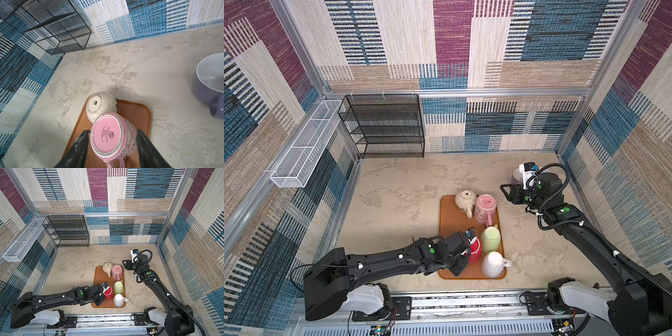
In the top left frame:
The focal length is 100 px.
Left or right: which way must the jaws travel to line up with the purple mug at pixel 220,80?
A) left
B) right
B

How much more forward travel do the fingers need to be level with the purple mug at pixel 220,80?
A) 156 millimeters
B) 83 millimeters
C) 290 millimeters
A

